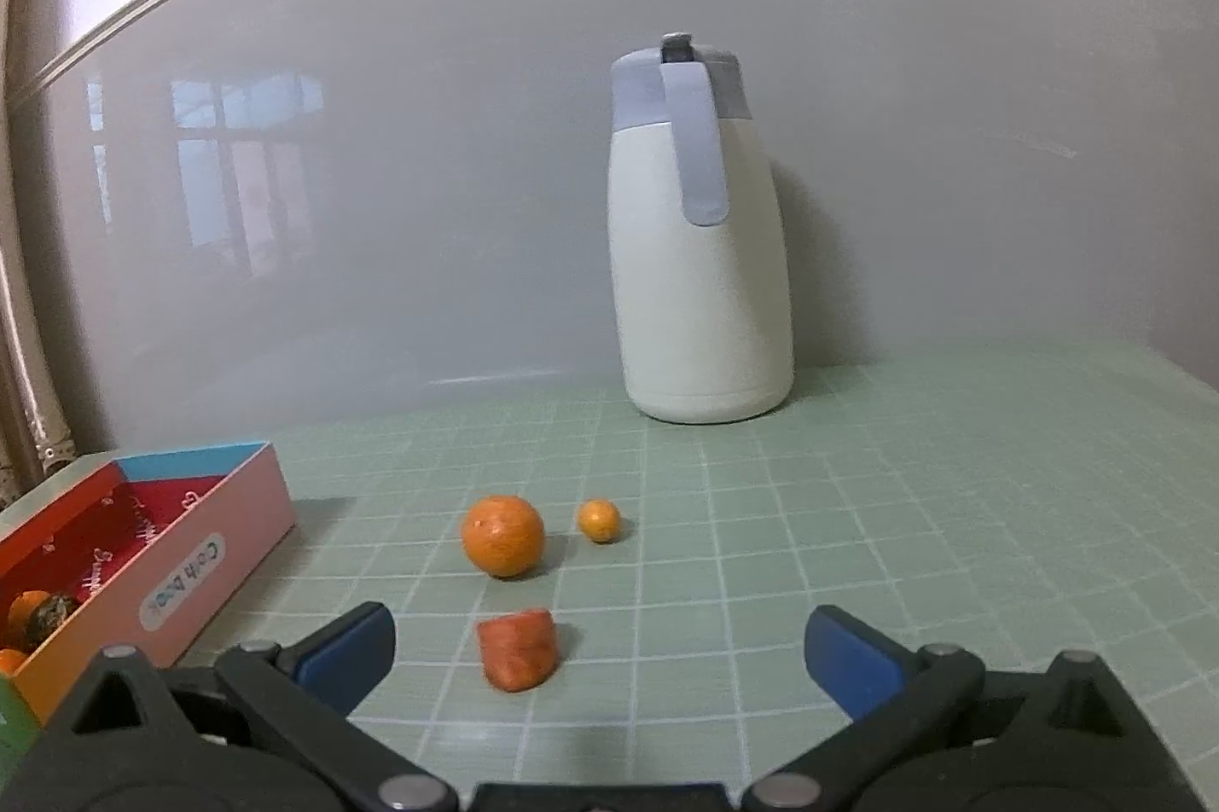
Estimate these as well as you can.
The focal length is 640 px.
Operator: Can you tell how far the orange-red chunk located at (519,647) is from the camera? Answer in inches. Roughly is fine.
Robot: Maybe 9 inches.
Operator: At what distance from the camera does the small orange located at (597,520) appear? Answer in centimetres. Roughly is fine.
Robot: 31 centimetres.
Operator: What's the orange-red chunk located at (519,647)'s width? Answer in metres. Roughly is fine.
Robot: That'd be about 0.03 metres.
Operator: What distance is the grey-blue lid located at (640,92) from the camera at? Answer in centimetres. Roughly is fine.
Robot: 37 centimetres or so.
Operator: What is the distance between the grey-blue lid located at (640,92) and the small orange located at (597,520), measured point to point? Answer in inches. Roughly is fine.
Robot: It's about 11 inches.
